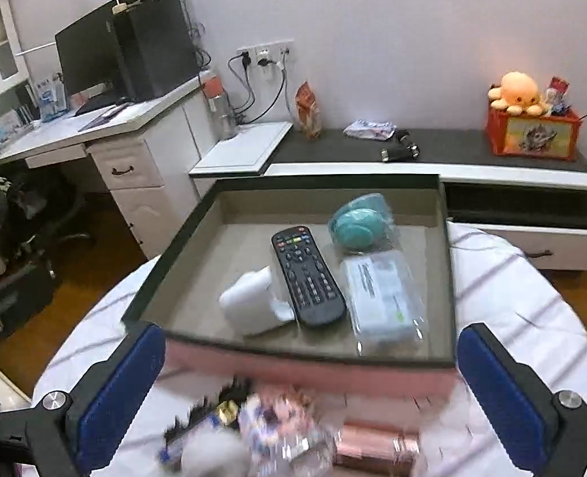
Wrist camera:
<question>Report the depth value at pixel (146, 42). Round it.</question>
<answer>I'd say 41 inches.</answer>
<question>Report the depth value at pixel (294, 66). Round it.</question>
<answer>I'd say 50 inches.</answer>
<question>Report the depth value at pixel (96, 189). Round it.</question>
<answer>I'd say 84 inches.</answer>
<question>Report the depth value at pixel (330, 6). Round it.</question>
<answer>I'd say 42 inches.</answer>
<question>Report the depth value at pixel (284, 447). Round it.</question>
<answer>I'd say 8 inches.</answer>
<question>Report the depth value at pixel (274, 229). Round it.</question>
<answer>I'd say 17 inches.</answer>
